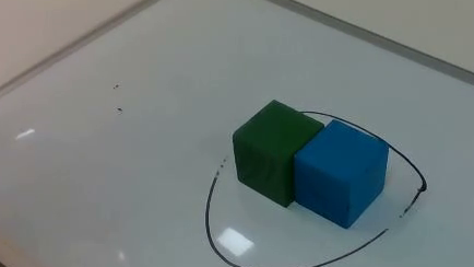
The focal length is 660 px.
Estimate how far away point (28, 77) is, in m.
0.612
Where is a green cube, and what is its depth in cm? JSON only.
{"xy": [267, 142], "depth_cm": 47.8}
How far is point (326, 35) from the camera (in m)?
0.662
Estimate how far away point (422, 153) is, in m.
0.549
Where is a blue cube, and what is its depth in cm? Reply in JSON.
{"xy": [342, 164], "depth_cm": 46.4}
